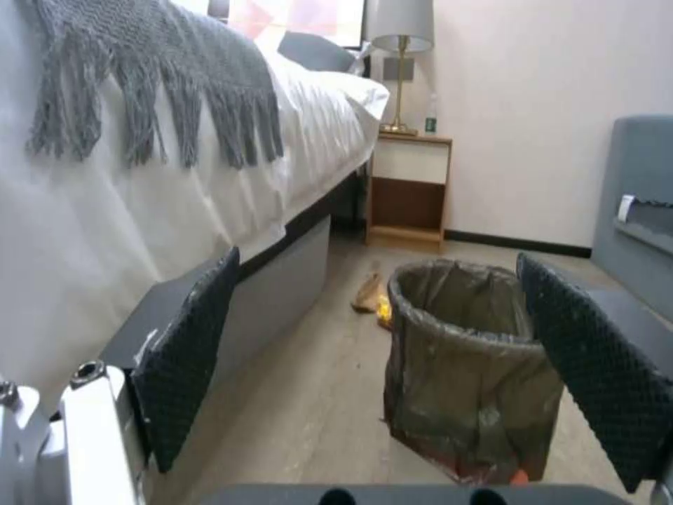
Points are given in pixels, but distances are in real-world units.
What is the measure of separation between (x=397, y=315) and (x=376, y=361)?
437 millimetres

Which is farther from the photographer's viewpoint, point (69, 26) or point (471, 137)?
point (471, 137)

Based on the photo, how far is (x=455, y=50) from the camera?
5.681 ft

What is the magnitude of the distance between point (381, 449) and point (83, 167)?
53.7 cm

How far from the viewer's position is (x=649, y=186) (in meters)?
1.52

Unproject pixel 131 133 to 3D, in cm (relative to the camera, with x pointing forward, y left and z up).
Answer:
(33.0, 19.8, 8.9)

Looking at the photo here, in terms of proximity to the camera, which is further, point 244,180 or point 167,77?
point 244,180

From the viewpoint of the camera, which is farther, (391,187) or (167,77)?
(391,187)

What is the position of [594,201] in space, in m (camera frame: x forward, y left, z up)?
(1.743, -1.323, 0.210)

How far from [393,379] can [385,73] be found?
5.247ft

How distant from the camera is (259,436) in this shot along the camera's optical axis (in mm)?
606

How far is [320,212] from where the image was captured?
1171 millimetres

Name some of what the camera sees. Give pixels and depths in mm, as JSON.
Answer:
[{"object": "trash can", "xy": [470, 366], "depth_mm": 377}]

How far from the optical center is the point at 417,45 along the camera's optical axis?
1.67 m

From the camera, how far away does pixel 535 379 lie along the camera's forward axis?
0.37 metres

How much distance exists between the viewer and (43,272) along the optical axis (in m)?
0.26

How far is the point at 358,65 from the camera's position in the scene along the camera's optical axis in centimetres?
173.0

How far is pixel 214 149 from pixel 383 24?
1393 millimetres
